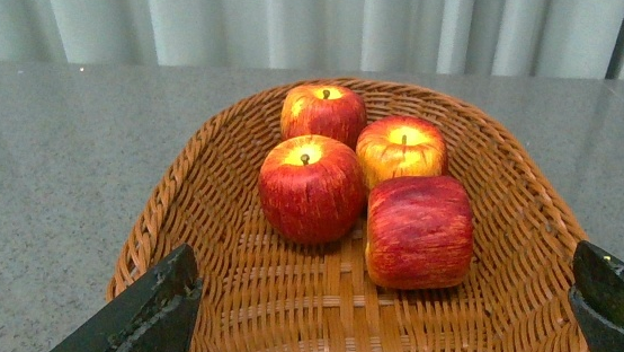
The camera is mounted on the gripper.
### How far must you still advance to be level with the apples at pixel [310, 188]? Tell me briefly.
15.0 cm ahead.

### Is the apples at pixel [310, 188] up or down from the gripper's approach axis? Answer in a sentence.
The gripper should go down.

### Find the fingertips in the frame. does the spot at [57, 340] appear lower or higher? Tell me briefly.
The spot at [57, 340] is lower in the frame.

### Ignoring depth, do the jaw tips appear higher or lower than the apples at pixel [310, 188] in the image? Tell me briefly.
The jaw tips are lower in the image.

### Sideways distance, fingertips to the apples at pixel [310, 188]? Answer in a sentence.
That's 2.4 cm left.

